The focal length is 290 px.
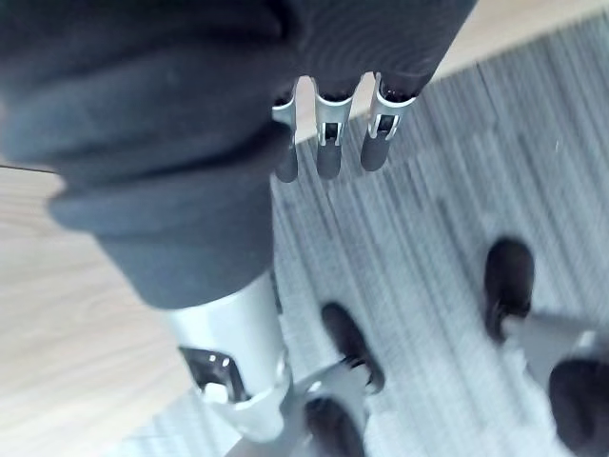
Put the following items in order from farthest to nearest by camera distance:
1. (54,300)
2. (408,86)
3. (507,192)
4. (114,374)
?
(507,192) > (114,374) > (54,300) > (408,86)

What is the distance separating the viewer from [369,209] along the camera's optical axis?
61.8 cm

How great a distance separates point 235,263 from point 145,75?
0.05 m

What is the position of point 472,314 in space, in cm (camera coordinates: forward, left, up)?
(57.1, -34.7, -14.9)

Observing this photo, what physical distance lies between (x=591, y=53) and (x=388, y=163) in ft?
1.29

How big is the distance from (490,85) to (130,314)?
2.599 feet

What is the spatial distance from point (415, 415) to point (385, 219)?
42.4 cm

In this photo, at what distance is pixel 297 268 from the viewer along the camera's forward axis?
0.67 meters

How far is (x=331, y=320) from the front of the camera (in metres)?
0.65

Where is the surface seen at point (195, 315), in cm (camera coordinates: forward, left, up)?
(9.5, 3.3, -2.5)

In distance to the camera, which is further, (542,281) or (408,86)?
(542,281)

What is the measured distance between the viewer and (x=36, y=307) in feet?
1.27

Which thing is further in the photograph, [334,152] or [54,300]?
[54,300]

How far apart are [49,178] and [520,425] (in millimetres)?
929

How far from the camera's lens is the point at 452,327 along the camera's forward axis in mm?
583

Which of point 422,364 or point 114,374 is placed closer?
point 114,374

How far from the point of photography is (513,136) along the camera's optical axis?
21.29 inches

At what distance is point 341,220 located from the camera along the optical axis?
638 mm

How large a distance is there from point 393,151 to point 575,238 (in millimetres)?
363

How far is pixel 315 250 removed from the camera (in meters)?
0.66

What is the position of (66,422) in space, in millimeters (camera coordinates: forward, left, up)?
(402, 327, -259)

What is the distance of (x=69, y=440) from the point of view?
404mm

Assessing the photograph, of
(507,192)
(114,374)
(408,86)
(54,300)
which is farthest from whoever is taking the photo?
(507,192)
